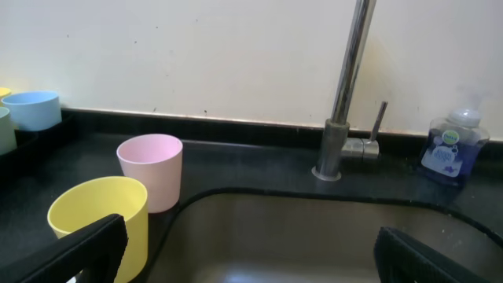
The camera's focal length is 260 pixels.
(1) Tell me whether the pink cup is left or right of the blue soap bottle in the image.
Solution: Left.
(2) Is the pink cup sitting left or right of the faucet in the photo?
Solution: Left.
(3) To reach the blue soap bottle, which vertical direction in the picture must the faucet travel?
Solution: Down.
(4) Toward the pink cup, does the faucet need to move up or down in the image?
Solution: Down.
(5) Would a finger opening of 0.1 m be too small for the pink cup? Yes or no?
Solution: No.
